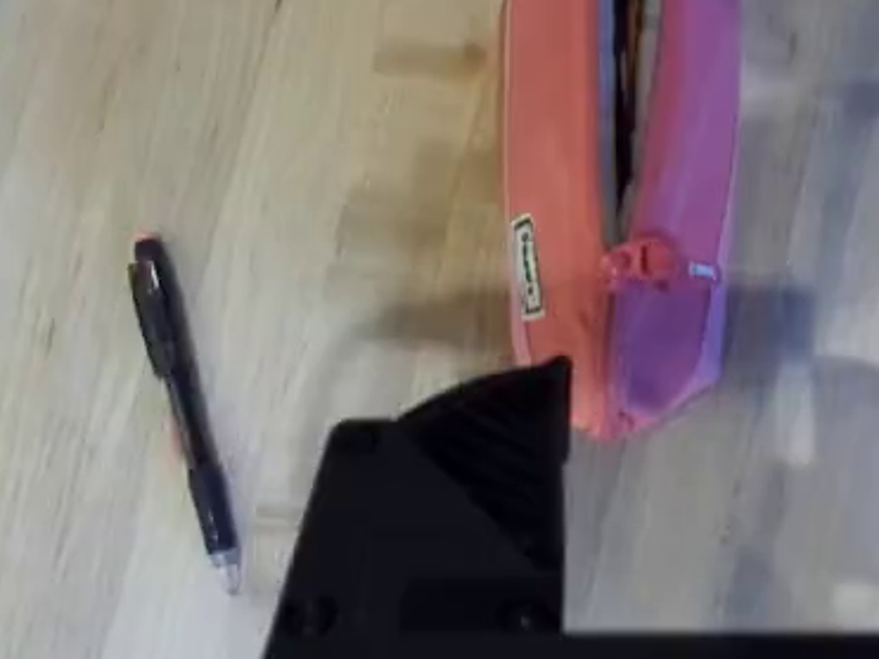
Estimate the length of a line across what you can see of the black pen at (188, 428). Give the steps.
True span ≈ 14.3 cm
Endpoints: (142, 239), (228, 589)
Span in pixels = √((228 − 142)² + (589 − 239)²) = 360 px
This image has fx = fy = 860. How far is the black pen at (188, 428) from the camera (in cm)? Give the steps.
Depth = focal length × true span / span in pixels = 860 × 14.3 / 360 = 34.2 cm
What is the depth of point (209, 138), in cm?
35.5
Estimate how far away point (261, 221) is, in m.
0.352
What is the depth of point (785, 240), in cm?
34.9
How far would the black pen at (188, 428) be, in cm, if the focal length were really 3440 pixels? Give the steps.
Depth = focal length × true span / span in pixels = 3440 × 14.3 / 360 = 136.6 cm
